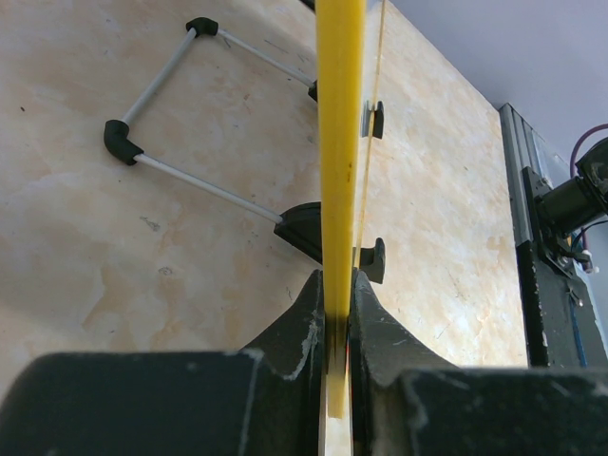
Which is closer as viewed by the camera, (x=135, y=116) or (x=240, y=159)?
(x=135, y=116)

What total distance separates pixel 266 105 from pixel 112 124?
0.404 ft

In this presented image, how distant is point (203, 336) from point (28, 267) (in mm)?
75

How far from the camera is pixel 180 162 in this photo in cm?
23.8

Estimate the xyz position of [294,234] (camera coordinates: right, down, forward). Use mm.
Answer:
(-5, 4, 244)

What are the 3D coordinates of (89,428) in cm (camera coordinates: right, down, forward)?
(-1.9, 1.7, 3.7)

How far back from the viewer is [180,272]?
20.4cm

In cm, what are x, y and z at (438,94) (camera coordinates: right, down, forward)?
(19.0, -18.8, 56.2)

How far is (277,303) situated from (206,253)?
4.7cm

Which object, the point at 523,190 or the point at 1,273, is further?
the point at 523,190

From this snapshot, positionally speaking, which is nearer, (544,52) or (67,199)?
(67,199)

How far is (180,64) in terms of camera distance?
279 millimetres

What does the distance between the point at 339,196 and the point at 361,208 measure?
240 mm

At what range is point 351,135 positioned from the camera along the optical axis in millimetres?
66

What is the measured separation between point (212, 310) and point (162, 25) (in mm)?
206

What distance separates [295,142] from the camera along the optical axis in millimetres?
311

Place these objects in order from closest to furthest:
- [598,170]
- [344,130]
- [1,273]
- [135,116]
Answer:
[344,130], [1,273], [135,116], [598,170]

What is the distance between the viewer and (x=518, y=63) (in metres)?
0.72

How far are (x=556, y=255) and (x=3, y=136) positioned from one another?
535mm

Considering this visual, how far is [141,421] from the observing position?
3.7 centimetres

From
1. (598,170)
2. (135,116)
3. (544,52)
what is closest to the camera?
(135,116)

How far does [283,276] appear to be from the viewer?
0.24 metres

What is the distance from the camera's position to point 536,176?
0.59 m
